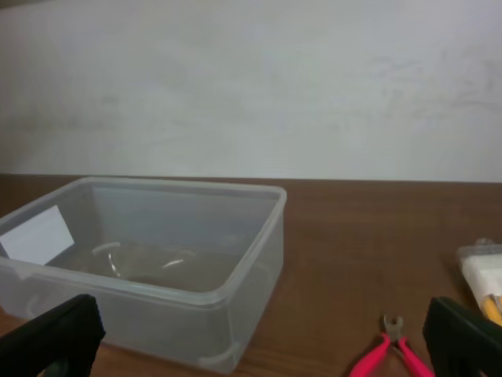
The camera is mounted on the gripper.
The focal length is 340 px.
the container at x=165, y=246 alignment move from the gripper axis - left: 0.135 meters; down: 0.205 meters
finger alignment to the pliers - right: 0.117 meters; down: 0.173 meters
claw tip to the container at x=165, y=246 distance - 0.411 meters
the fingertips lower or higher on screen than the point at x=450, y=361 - higher
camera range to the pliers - 0.297 meters
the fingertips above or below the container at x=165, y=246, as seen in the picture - below
